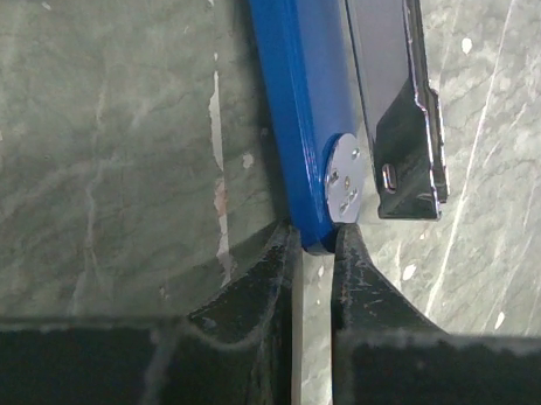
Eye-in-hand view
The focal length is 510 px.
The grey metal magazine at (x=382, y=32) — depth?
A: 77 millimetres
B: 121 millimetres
B
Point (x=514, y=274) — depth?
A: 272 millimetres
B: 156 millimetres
A
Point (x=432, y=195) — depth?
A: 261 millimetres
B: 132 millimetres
B
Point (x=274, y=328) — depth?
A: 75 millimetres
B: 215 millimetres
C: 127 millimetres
A
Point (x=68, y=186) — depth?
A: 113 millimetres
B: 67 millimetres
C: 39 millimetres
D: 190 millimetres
A
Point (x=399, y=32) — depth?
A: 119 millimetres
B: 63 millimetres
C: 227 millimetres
A
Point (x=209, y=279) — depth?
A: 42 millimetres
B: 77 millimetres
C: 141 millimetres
C
